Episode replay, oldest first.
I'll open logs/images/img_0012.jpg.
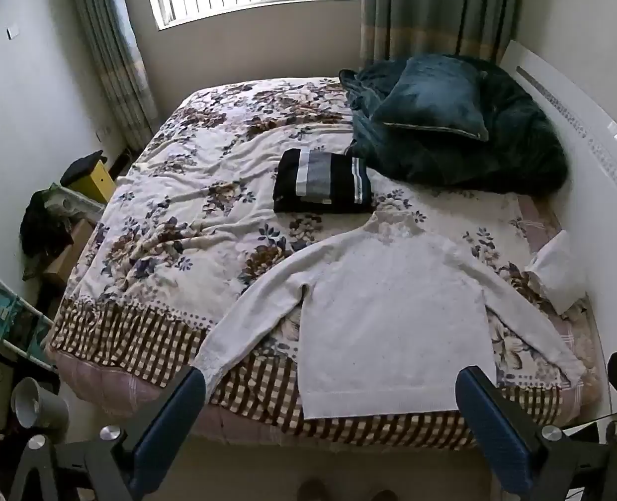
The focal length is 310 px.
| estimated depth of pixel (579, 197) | 79.0 cm |
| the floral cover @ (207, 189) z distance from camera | 106.6 cm |
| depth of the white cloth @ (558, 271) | 66.8 cm |
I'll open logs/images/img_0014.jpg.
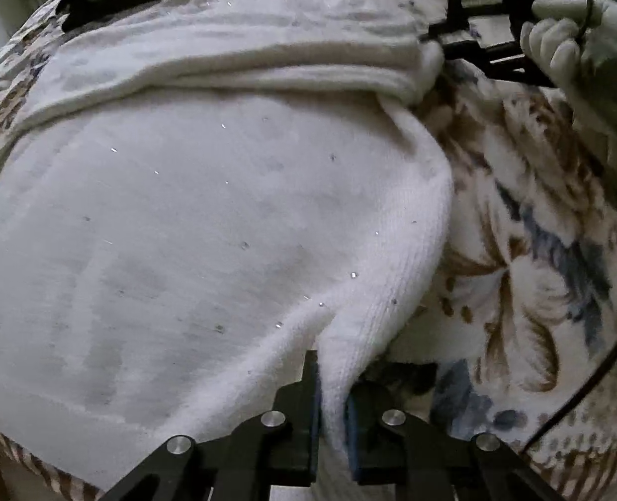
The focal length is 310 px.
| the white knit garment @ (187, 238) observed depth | 16.1 cm |
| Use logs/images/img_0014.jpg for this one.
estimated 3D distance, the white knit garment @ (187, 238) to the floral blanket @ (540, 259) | 23.4 cm |
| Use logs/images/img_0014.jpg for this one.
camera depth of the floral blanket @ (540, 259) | 17.3 cm |
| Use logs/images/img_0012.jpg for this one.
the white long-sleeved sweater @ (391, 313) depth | 71.8 cm |
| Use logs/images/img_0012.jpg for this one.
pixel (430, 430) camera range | 55.7 cm |
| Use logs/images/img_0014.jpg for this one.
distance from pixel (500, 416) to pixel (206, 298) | 18.4 cm |
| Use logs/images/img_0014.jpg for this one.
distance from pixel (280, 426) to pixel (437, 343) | 11.5 cm |
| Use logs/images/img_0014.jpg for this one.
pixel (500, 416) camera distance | 13.7 cm |
